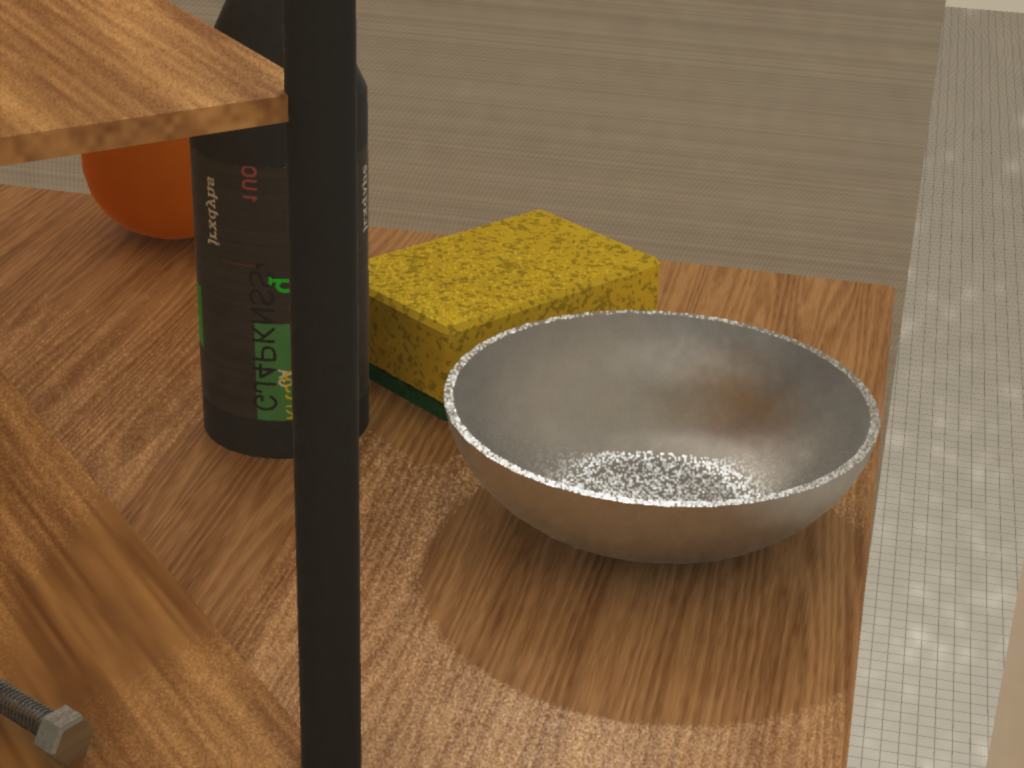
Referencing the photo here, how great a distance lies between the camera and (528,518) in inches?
21.85

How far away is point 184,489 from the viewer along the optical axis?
0.609m

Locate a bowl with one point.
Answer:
(660,432)

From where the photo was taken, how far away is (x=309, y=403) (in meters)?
0.416

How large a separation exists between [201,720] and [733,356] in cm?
24.7

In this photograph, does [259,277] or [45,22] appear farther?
[259,277]

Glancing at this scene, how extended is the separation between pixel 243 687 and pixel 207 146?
0.607 ft

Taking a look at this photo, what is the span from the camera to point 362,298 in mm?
625

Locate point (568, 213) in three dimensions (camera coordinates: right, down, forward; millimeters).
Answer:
(36, -108, 1150)

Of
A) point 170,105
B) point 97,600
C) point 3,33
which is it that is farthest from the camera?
point 97,600

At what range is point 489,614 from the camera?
547 mm

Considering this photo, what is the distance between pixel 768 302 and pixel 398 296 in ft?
0.590

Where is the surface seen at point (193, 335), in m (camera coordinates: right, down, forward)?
(-0.126, -0.019, 0.719)

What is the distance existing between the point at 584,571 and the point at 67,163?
0.751 m

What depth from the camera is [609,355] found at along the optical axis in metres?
0.648

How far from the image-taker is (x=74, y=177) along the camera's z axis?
122.0cm

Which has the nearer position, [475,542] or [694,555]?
[694,555]

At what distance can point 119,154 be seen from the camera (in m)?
0.767
